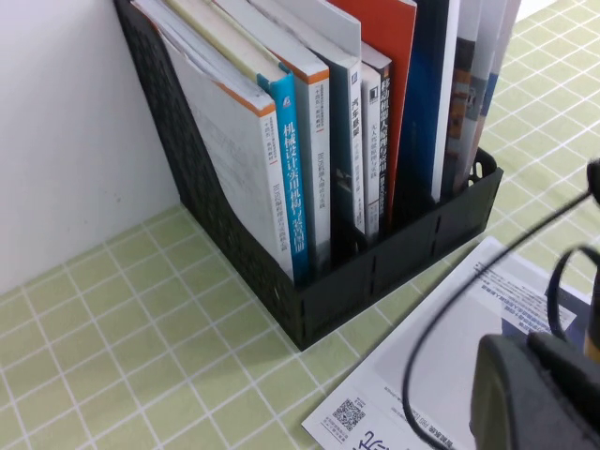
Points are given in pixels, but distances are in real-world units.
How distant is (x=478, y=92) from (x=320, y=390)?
290 millimetres

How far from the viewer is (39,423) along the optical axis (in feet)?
1.680

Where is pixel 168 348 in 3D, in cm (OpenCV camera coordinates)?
(-12.9, 11.4, 55.4)

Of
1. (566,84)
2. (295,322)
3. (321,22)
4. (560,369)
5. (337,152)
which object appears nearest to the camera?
(560,369)

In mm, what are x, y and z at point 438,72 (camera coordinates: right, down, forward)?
(102, -118, 427)

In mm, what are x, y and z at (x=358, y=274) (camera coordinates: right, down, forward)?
(51, 39, 507)

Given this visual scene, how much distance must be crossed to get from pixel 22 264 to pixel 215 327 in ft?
0.716

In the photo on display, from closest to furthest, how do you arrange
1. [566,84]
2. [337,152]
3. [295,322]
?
[337,152] → [295,322] → [566,84]

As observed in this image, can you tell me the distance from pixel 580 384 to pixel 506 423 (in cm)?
1.4

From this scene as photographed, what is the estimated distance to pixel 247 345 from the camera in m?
0.550

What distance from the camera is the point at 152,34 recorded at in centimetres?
45.2

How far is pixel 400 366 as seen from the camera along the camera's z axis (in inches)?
20.63

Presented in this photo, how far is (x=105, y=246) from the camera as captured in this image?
2.111ft

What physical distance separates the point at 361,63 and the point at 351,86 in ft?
0.116

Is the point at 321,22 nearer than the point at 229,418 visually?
Yes

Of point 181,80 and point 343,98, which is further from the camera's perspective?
point 181,80

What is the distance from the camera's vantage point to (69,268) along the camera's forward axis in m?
0.625

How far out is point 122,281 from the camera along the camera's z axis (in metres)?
0.610

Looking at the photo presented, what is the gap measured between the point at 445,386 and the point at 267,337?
17.1 cm

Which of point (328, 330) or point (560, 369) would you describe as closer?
point (560, 369)

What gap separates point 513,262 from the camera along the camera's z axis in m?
0.592

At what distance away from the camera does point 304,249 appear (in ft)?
1.657

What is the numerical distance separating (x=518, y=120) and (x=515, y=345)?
69.2cm
